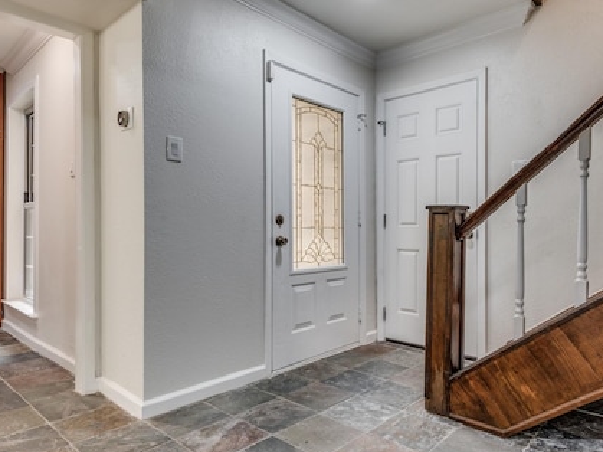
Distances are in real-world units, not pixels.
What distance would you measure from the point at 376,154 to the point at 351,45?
869 millimetres

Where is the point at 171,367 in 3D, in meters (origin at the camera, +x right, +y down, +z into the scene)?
(-0.67, 0.75, 2.34)

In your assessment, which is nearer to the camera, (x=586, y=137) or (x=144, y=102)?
(x=586, y=137)

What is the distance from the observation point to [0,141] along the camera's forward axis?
444cm

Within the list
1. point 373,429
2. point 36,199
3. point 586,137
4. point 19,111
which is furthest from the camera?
point 19,111

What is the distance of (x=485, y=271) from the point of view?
112 inches

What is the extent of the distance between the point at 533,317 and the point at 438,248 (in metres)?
1.08

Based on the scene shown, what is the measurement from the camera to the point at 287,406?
2322 millimetres

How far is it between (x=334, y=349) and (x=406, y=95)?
205cm

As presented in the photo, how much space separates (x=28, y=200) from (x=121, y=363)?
8.54 feet

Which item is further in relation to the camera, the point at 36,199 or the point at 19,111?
the point at 19,111

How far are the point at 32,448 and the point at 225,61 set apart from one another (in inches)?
84.3

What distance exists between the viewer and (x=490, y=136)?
9.29 feet

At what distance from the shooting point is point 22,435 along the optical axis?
2.16m

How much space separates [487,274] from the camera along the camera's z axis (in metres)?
2.83

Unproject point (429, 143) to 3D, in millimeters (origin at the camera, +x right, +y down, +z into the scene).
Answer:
(989, -633, 3166)

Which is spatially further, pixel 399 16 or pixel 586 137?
pixel 399 16

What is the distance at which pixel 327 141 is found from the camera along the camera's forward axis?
3199 mm

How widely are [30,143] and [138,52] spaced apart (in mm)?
2696

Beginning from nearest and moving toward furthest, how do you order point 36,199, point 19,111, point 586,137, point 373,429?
1. point 586,137
2. point 373,429
3. point 36,199
4. point 19,111

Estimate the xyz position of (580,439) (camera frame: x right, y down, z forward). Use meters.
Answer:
(1.28, 0.98, 1.81)

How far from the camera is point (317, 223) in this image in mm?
3129

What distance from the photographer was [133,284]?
7.66 feet
